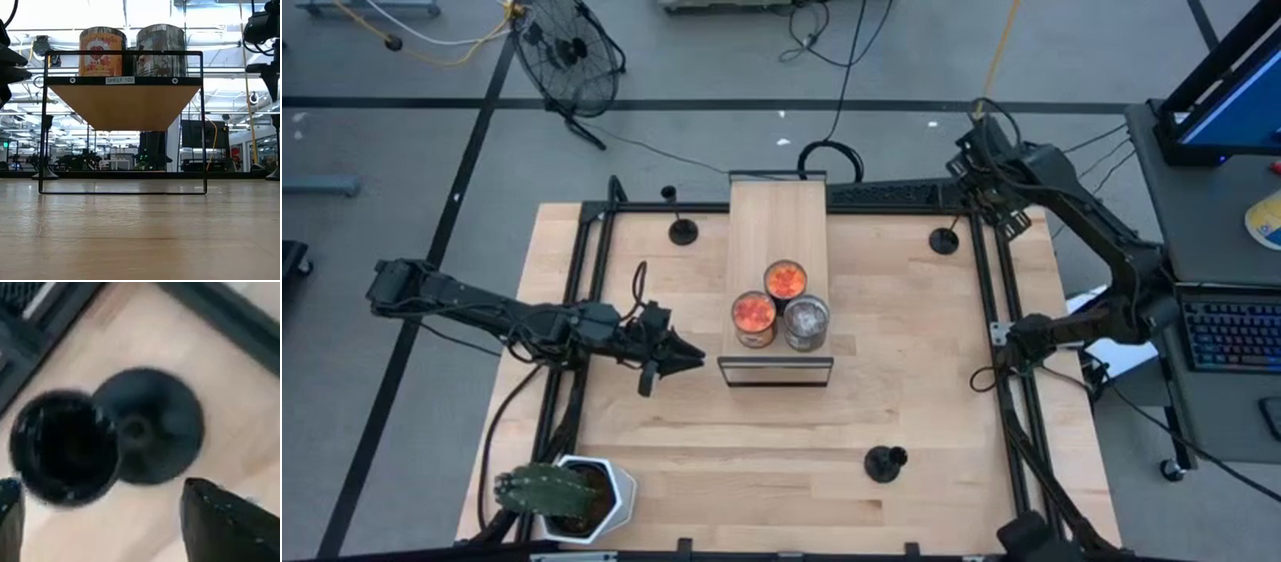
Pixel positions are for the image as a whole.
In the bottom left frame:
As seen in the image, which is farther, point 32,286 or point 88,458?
point 32,286

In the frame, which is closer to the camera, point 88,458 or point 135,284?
point 88,458

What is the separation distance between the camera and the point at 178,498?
1.011 ft

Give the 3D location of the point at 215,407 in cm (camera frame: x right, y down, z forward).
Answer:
(4.1, -0.8, 30.4)

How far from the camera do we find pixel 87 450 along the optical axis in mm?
151

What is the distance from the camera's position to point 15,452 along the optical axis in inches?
5.73

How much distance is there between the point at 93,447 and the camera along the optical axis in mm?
150

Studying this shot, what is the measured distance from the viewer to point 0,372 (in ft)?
1.008

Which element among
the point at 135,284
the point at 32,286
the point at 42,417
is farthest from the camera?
the point at 32,286

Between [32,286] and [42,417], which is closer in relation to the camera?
[42,417]

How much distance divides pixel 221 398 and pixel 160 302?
6.5cm

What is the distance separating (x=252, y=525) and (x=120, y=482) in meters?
0.230

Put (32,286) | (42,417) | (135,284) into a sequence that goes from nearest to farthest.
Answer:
(42,417)
(135,284)
(32,286)

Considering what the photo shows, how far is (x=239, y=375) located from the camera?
0.991ft

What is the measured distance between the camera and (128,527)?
0.312 meters

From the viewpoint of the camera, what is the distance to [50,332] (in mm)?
300

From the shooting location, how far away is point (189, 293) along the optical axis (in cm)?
29.2

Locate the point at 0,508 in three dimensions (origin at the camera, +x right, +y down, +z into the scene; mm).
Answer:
(-24, 15, 86)

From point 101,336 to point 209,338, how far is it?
0.062 metres

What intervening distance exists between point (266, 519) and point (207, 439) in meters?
0.217

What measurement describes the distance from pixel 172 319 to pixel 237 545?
23.6cm

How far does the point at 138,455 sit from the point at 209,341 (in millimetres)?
76

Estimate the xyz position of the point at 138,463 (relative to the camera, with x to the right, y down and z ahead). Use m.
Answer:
(-0.002, 0.024, 0.303)
